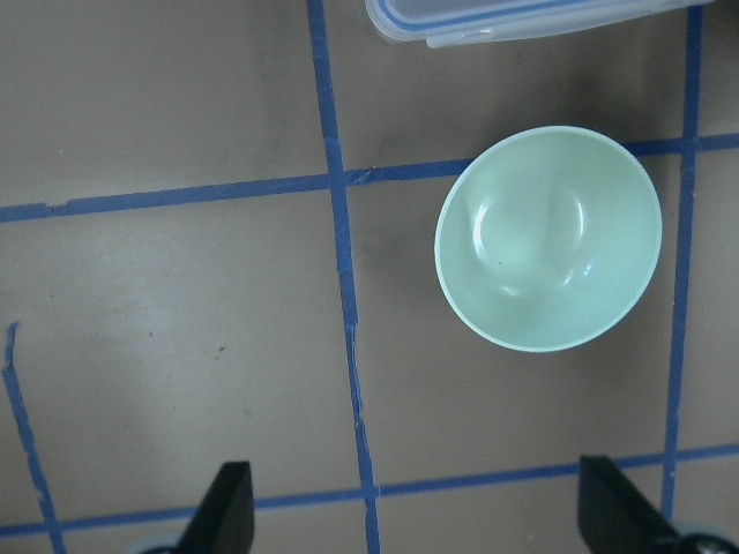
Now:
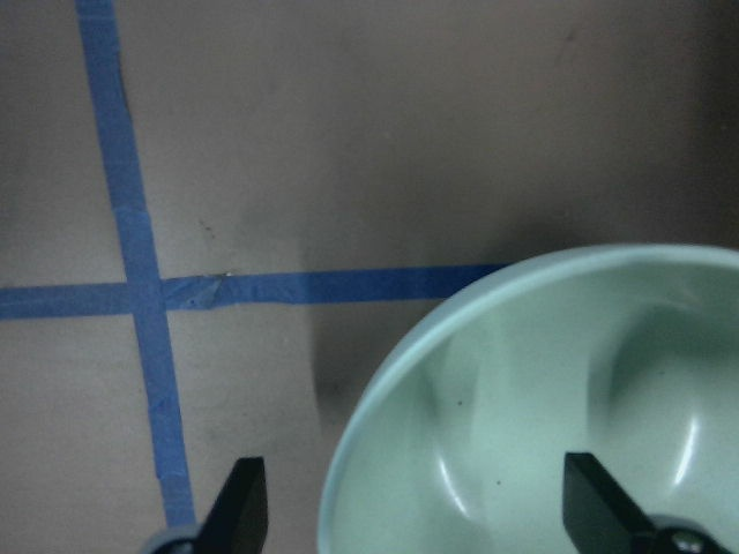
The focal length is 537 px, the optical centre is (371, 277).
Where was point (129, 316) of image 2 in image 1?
[328, 189]
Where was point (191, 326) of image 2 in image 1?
[356, 192]
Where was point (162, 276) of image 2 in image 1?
[344, 169]
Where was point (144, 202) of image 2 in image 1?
[338, 136]
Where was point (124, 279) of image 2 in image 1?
[327, 172]
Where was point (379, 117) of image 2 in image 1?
[439, 92]
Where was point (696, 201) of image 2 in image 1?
[577, 122]
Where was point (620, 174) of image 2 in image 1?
[543, 112]
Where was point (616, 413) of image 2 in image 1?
[550, 222]
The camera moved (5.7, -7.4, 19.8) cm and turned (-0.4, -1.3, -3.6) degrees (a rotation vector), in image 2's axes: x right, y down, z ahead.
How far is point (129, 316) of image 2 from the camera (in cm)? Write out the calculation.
In image 1: (328, 189)
Lens distortion: small
Without the rotation = (328, 189) rotated by (0.4, 1.3, 3.6) degrees = (346, 183)
Parallax in x = 346 − 129 = 217 px
Pixels from centre = 346 − 371 = -25 px
Depth = (focal length × move right − pixels from centre × move ahead) ÷ parallax = (537 × 5.7 − (-25) × 19.8) ÷ 217 = (3060.9 − (-495)) ÷ 217 = 3555.9 ÷ 217 = 16.4 cm
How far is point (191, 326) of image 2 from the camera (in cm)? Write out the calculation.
In image 1: (356, 192)
Lens distortion: small
Without the rotation = (356, 192) rotated by (0.4, 1.3, 3.6) degrees = (374, 188)
Parallax in x = 374 − 191 = 183 px
Pixels from centre = 374 − 371 = 3 px
Depth = (focal length × move right − pixels from centre × move ahead) ÷ parallax = (537 × 5.7 − 3 × 19.8) ÷ 183 = (3060.9 − 59.4) ÷ 183 = 3001.5 ÷ 183 = 16.4 cm
